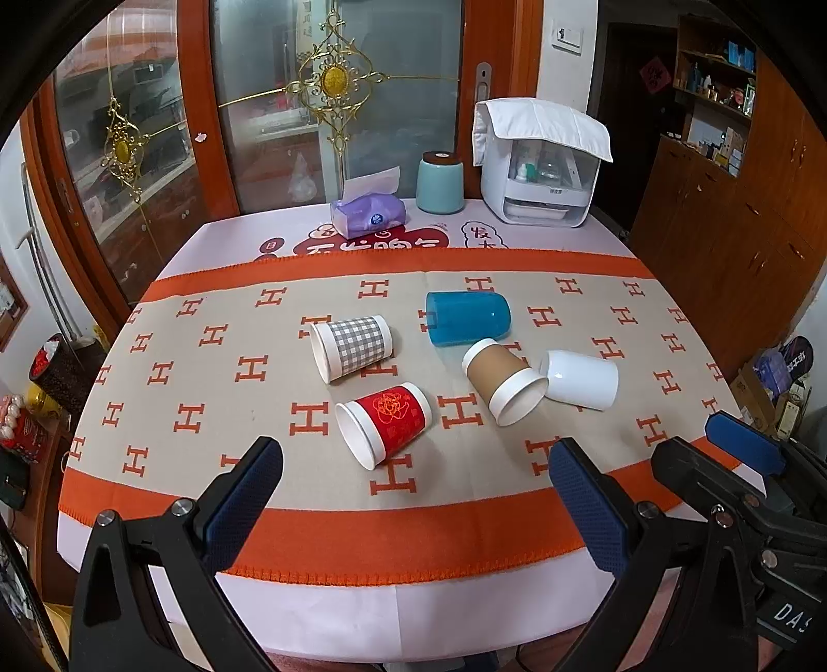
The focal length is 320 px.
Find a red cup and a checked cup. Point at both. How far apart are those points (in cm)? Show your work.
Red cup: pixel (385, 423), depth ≈ 28.1 cm
Checked cup: pixel (353, 345), depth ≈ 34.8 cm
Difference across the image ≈ 8.2 cm
Depth difference = 34.8 − 28.1 = 6.7 cm
Distance = √(difference across the image² + depth difference²) = √(8.2² + 6.7²) = 10.6 cm
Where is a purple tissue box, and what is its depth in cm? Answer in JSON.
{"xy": [368, 216], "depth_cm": 59.0}
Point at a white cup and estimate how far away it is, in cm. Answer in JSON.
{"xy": [582, 380], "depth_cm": 32.9}
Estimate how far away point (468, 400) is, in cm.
36.6
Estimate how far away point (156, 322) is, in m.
0.448
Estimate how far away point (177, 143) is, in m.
1.426
